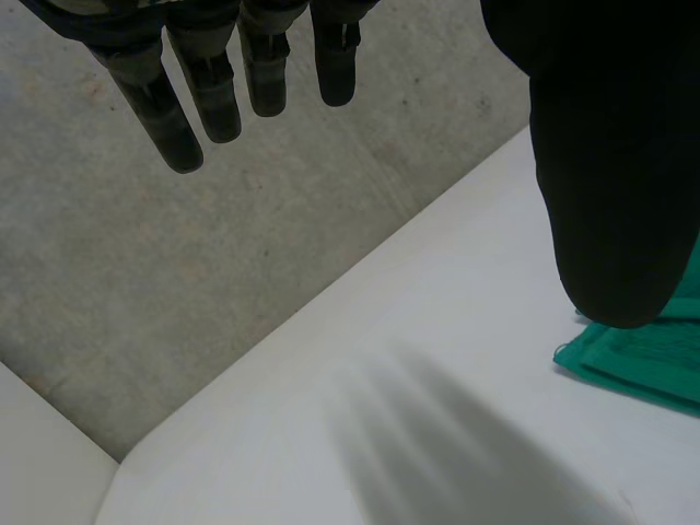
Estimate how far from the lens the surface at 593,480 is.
~19.3 cm.
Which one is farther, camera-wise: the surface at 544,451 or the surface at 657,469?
The surface at 544,451.
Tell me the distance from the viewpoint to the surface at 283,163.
~62.3 cm.
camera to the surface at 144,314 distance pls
~60.4 cm.
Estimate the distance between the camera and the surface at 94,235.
~57.2 cm.
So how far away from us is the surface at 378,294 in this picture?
~51.2 cm.
